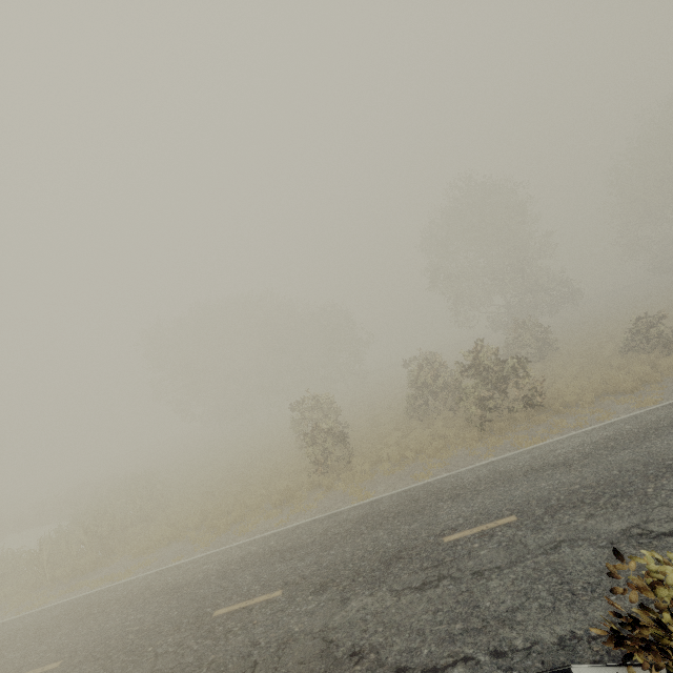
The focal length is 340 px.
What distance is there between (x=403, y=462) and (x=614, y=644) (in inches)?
469

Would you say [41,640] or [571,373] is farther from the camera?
[571,373]

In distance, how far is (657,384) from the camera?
1330cm

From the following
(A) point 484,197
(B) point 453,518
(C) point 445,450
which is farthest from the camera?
(A) point 484,197

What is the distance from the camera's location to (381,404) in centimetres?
2694

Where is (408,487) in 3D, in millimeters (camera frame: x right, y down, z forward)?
(2472, 5178, 11547)

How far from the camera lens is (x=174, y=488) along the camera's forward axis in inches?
925

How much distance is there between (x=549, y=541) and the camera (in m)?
6.82

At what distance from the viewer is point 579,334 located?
2639 cm

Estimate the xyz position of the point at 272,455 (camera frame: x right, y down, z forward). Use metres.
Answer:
(-4.27, 8.01, 22.58)

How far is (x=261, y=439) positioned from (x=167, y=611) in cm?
2148

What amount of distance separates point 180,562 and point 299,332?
32647 millimetres

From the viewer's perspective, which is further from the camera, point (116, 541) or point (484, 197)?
point (484, 197)

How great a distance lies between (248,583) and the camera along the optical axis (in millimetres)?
8977

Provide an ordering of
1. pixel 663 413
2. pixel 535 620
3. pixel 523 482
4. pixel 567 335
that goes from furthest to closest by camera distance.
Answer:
pixel 567 335, pixel 663 413, pixel 523 482, pixel 535 620

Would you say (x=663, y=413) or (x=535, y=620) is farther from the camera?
(x=663, y=413)

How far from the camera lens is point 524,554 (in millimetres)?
6699

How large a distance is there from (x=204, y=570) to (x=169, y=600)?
125 cm

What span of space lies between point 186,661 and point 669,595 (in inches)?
337

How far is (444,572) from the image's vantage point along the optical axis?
6.96 m

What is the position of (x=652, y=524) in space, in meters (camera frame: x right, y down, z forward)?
(5.98, 3.55, 6.36)
